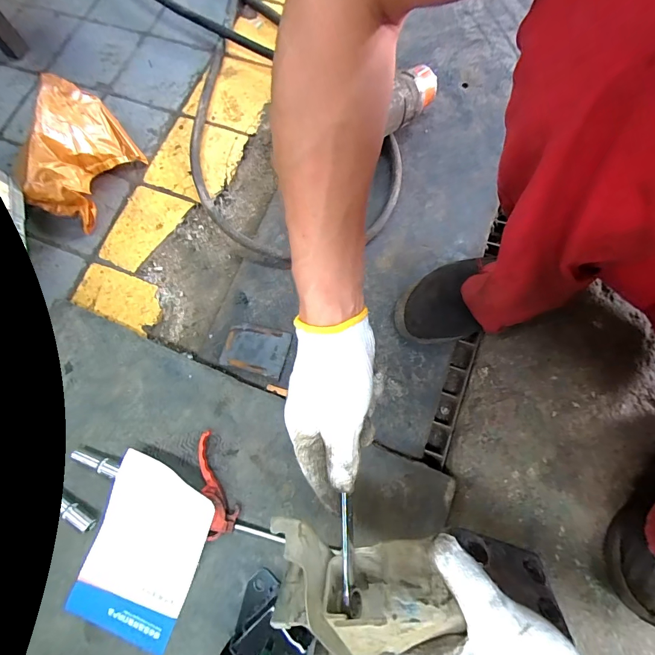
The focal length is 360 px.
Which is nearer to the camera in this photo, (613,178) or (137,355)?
(613,178)

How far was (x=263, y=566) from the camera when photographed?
0.450 metres

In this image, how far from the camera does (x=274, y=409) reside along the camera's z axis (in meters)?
0.502

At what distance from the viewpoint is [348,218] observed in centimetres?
26.4

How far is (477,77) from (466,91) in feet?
0.119

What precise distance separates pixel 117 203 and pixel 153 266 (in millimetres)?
135

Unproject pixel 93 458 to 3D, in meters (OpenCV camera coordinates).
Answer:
(-0.313, 0.174, 0.475)

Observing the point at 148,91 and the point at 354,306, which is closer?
the point at 354,306

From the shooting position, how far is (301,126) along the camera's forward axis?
238 millimetres

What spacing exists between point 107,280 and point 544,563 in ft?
2.419

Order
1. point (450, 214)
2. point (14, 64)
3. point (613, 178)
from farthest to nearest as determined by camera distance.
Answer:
point (14, 64) > point (450, 214) > point (613, 178)

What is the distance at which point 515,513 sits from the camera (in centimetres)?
46.1

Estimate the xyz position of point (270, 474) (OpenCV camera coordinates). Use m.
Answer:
(-0.077, 0.199, 0.481)

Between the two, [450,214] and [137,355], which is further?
[450,214]

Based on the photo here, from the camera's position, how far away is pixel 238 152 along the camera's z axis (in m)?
0.626

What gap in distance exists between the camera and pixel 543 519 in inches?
17.98

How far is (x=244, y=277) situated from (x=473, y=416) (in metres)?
0.404

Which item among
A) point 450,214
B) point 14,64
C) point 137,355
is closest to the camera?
point 137,355

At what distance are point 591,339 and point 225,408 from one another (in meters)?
0.539

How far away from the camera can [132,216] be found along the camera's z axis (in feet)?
1.964

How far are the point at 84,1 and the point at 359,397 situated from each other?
3.267 ft

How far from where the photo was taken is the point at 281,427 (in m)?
0.492

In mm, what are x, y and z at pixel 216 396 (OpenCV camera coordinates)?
(-159, 99, 510)
